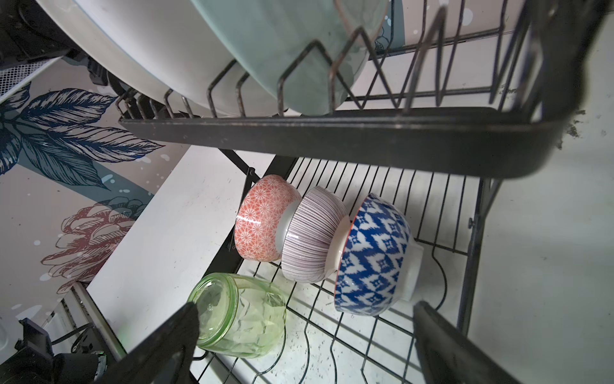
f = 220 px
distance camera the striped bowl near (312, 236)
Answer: The depth of the striped bowl near (312, 236) is 21.4 centimeters.
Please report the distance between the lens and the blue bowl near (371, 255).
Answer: The scene depth at the blue bowl near (371, 255) is 17.3 centimeters.
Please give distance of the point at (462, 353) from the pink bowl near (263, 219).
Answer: The vector from the point at (462, 353) to the pink bowl near (263, 219) has a length of 21.0 centimeters.
